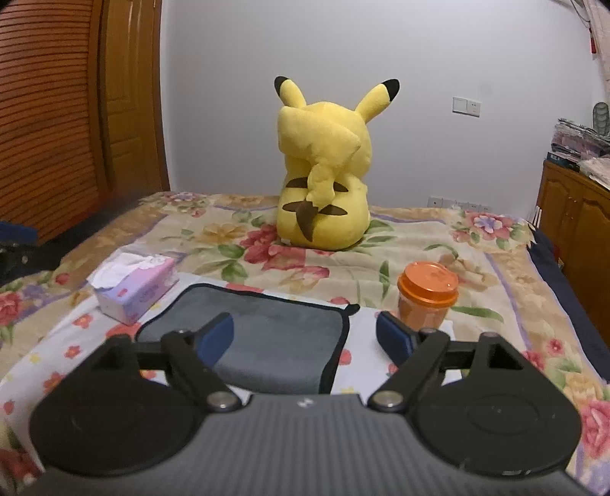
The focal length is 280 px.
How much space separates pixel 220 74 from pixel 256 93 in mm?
289

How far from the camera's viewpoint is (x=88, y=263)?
1.861 ft

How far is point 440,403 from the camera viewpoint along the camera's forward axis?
51mm

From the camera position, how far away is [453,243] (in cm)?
70.8

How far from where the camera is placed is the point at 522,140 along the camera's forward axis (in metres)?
1.203

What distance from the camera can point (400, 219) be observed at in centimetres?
83.4

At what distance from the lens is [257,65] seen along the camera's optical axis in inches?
55.00

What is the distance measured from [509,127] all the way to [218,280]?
5.505ft

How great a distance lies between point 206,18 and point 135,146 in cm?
96.3

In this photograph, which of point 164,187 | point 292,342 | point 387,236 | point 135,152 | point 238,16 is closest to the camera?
point 292,342

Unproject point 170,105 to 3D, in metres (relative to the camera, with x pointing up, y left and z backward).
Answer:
(1.008, 0.944, -1.616)

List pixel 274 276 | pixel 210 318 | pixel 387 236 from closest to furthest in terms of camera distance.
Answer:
pixel 210 318
pixel 274 276
pixel 387 236

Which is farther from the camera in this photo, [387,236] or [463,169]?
[463,169]

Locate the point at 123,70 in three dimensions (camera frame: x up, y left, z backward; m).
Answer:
(1.093, 1.111, -1.180)

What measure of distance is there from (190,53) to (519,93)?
205.0cm

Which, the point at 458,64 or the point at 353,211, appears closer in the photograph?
the point at 353,211

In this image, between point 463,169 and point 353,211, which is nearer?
point 353,211

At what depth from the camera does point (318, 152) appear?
57.2cm

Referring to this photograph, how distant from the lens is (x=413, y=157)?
1.459 meters

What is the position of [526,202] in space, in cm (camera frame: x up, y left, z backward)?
(30.2, -138.2, -136.0)

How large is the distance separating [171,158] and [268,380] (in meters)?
1.945

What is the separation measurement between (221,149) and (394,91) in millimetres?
1345

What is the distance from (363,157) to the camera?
665mm
